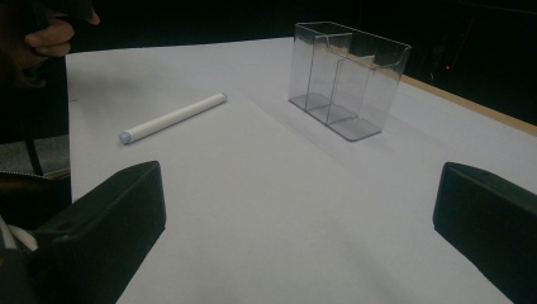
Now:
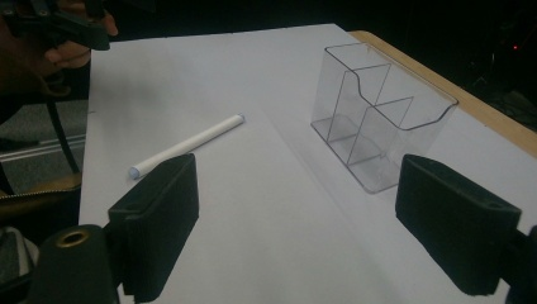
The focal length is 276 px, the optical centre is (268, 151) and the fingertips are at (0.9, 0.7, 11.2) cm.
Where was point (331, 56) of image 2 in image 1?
[301, 28]
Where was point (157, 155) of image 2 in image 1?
[146, 123]
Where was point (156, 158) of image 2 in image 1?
[146, 125]
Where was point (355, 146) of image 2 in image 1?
[330, 111]
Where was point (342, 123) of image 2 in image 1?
[316, 98]
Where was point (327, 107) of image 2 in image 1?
[300, 89]
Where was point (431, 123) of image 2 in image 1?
[393, 64]
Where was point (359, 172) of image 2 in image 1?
[338, 128]
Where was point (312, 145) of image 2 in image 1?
[292, 113]
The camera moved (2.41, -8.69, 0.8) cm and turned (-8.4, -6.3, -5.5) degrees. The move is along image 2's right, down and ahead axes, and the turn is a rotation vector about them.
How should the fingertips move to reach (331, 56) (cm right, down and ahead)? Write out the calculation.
Same point in image 1: (301, 28)
Lens distortion: small
With the camera's turn undone = (301, 28) rotated by (8.4, 6.3, 5.5) degrees = (351, -22)
Disparity in y = -22 - 56 = -78 px
Pixels from centre = -22 - 151 = -173 px
Depth = (focal length · move down - pixels from centre · move ahead) / disparity = (276 · (-8.69) - (-173) · 0.8) / (-78) = (-2398.44 - (-138.4)) / (-78) = -2260.04 / (-78) = 29.0 cm
Right of the camera = (x - centre x) · depth / focal length = (331 - 268) · 29.0 / 276 = 6.6 cm
Down from the camera = (y - centre y) · depth / focal length = (56 - 151) · 29.0 / 276 = -10.0 cm
Offset = (right, down, depth) - fingertips = (6.6, -10.0, 29.0) - (0.9, 0.7, 11.2) = (5.7, -10.7, 17.8) cm
Is that point where the fingertips would close? no
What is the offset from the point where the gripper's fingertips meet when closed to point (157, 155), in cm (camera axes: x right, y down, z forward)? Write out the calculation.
Same point in image 1: (146, 123)
Lens distortion: small
With the camera's turn undone = (146, 123) rotated by (8.4, 6.3, 5.5) degrees = (183, 73)
Disparity in y = 73 - 155 = -82 px
Pixels from centre = 73 - 151 = -78 px
Depth = (focal length · move down - pixels from centre · move ahead) / disparity = (276 · (-8.69) - (-78) · 0.8) / (-82) = (-2398.44 - (-62.4)) / (-82) = -2336.04 / (-82) = 28.5 cm
Right of the camera = (x - centre x) · depth / focal length = (157 - 268) · 28.5 / 276 = -11.5 cm
Down from the camera = (y - centre y) · depth / focal length = (155 - 151) · 28.5 / 276 = 0.4 cm
Offset = (right, down, depth) - fingertips = (-11.5, 0.4, 28.5) - (0.9, 0.7, 11.2) = (-12.4, -0.3, 17.3) cm
Is that point where the fingertips would close? no
